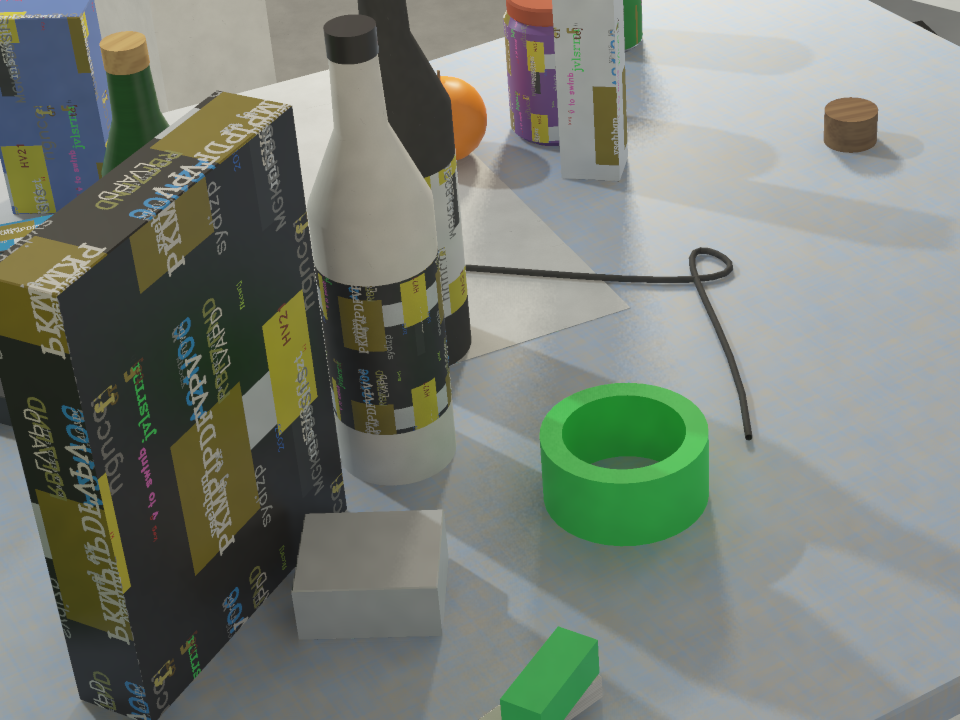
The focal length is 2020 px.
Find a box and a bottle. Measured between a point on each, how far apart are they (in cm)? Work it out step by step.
Box: at (371, 575), depth ≈ 115.2 cm
Bottle: at (378, 279), depth ≈ 119.4 cm
Gap in the image plane ≈ 17.1 cm
Depth gap = 119.4 − 115.2 = 4.2 cm
Straight-line distance = √(gap in the image plane² + depth gap²) = √(17.1² + 4.2²) = 17.6 cm
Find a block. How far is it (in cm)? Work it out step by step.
Location: (553, 678)
Edge pixels: (529, 663), (577, 701)
Apparent size = √((577 − 529)² + (701 − 663)²) = 61 px
Actual size ≈ 3.3 cm
Depth = focal length × actual size ÷ apparent size = 2020 × 3.3 ÷ 61 = 109.3 cm
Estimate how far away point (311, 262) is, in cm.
115.9
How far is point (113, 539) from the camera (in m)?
1.043
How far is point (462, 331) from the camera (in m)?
1.385
